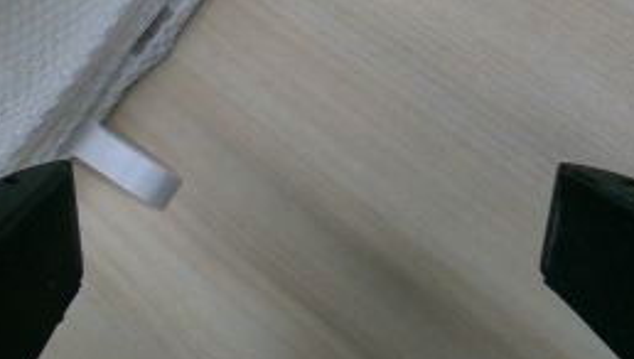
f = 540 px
Taking 90 millimeters as the threshold, is the small white loop tag beyond it from the camera? Return a boolean. If it isn't there, say "null".
true
